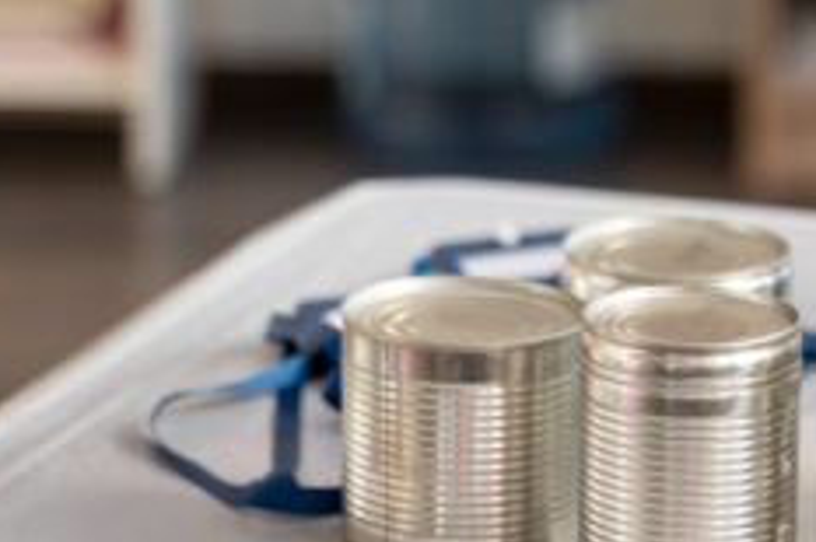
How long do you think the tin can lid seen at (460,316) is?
about 0.08 m
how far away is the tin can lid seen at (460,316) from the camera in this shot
about 1.56 m
